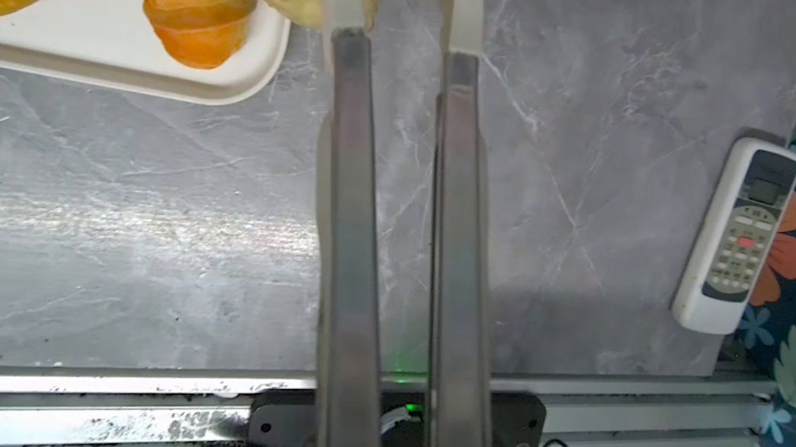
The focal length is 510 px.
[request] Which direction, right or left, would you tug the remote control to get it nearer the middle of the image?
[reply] left
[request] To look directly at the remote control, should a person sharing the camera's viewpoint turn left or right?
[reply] right
